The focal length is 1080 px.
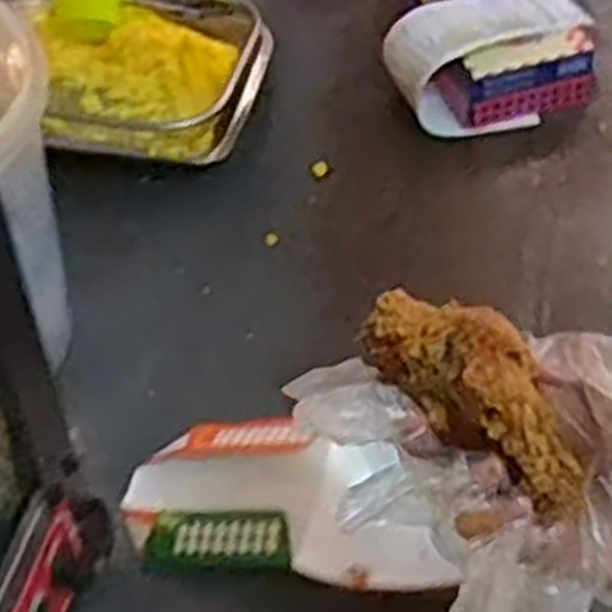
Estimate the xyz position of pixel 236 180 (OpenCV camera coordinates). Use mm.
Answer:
(-57, -103, 896)

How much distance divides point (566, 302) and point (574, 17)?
1.025 feet

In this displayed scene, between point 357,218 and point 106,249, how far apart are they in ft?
0.647

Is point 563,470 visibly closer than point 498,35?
Yes

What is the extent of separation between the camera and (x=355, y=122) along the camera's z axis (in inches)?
37.01

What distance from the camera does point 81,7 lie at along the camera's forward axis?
0.957 m

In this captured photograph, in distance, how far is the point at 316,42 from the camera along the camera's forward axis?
106.9cm

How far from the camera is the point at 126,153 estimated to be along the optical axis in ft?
2.826

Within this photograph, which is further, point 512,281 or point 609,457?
point 512,281

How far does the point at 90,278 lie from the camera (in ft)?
2.704

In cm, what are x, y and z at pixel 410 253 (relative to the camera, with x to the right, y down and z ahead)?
(8.0, -4.0, 82.3)

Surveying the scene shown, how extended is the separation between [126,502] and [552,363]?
0.347m

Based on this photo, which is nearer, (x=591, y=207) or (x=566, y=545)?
(x=566, y=545)

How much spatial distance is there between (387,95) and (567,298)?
288 millimetres

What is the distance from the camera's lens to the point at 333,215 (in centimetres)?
86.0

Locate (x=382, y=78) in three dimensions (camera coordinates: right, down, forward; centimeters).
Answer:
(6.9, -20.5, 97.4)

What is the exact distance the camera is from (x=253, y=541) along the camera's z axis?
621 mm

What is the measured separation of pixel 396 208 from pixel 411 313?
0.429m

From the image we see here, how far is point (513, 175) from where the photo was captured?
2.903 feet

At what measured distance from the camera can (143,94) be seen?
0.959 metres

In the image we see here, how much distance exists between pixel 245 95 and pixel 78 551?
0.445 metres

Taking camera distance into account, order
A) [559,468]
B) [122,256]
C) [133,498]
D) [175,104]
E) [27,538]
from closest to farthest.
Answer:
1. [559,468]
2. [27,538]
3. [133,498]
4. [122,256]
5. [175,104]

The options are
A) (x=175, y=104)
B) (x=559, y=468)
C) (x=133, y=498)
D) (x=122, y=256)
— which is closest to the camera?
(x=559, y=468)
